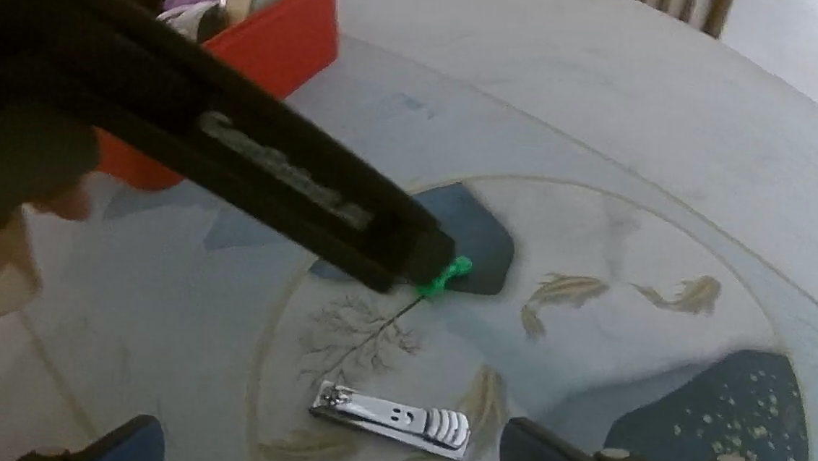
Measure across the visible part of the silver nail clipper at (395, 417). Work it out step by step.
True size ≈ 5.9 cm
Opposite edges: (316, 393), (469, 440)
Size in pixels = √((469 - 316)² + (440 - 393)²) = 160 px
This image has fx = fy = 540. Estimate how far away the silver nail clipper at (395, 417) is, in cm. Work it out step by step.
Distance = focal length · true size / size in pixels = 540 · 5.9 / 160 = 19.9 cm
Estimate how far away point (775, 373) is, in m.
0.187
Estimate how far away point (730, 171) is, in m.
0.272
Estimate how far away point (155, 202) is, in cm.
27.4
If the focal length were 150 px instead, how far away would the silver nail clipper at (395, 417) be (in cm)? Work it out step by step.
Distance = focal length · true size / size in pixels = 150 · 5.9 / 160 = 5.5 cm
